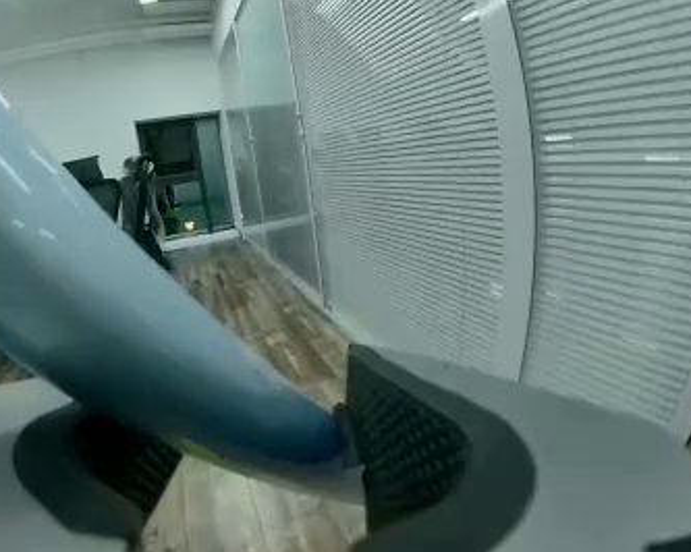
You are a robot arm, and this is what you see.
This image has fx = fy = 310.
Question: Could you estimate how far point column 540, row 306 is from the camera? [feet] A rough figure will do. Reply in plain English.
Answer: Somewhere near 3 feet.

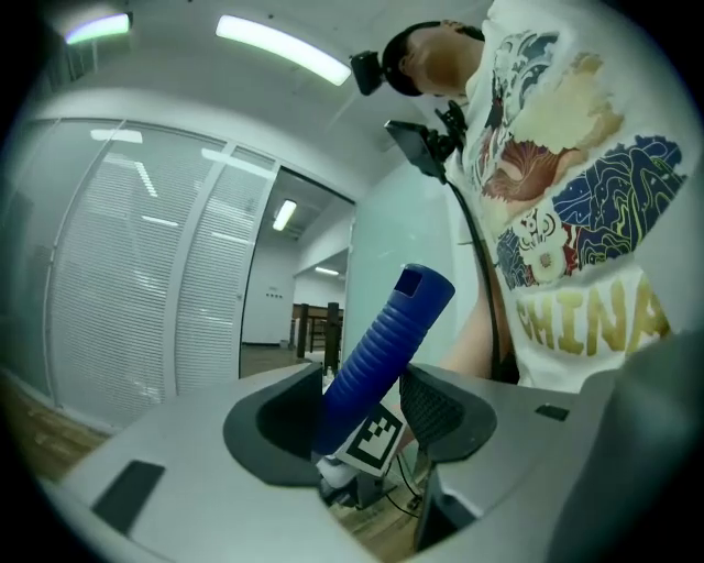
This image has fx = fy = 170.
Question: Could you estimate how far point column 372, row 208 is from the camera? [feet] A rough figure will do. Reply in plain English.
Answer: Somewhere near 5 feet.

